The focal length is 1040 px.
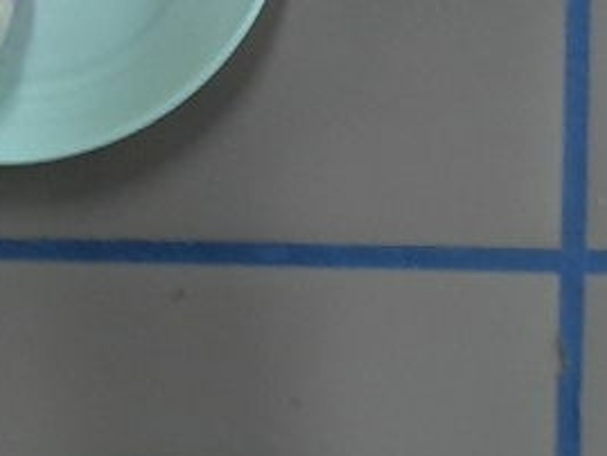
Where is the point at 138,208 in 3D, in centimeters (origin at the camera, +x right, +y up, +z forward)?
(-6.8, 0.8, 43.2)

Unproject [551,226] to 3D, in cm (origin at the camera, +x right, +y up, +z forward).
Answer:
(10.1, 0.1, 42.3)

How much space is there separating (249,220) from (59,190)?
8.0 centimetres

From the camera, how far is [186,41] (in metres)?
0.41

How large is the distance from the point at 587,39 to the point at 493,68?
4.0 centimetres

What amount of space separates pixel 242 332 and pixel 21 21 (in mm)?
158

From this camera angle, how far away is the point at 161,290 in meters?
0.43

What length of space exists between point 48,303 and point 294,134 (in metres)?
0.12

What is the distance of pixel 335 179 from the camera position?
42.8 cm

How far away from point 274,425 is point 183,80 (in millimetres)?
144

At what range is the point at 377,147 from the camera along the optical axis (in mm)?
427

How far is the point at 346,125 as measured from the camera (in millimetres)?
428

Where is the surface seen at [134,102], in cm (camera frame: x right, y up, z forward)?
(-6.7, 4.9, 40.9)

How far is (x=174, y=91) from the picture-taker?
0.40 metres

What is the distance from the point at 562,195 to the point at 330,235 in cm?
9.6

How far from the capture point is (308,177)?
428 millimetres

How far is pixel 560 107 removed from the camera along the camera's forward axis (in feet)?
1.39

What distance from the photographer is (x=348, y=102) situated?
16.83 inches
